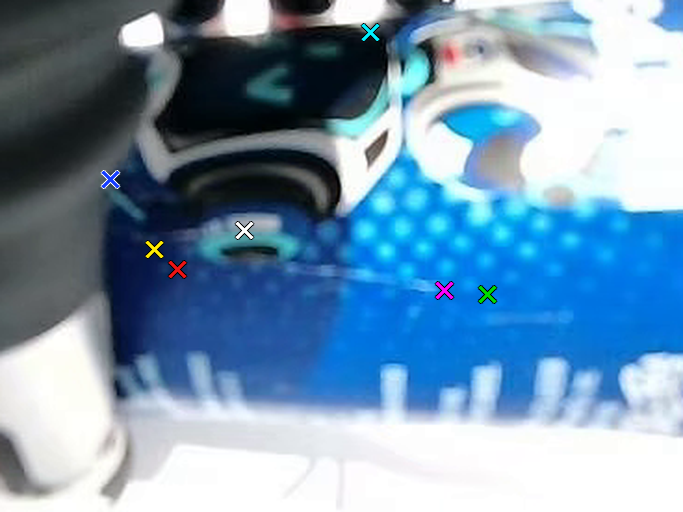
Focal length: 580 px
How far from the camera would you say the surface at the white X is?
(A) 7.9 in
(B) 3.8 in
(B)
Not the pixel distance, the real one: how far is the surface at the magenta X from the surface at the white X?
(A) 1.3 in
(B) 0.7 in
(A)
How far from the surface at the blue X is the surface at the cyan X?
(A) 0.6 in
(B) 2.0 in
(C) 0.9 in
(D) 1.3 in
(B)
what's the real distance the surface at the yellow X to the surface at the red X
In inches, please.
0.2 in
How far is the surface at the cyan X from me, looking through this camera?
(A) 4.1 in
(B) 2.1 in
(A)
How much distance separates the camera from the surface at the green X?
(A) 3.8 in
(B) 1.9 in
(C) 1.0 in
(A)
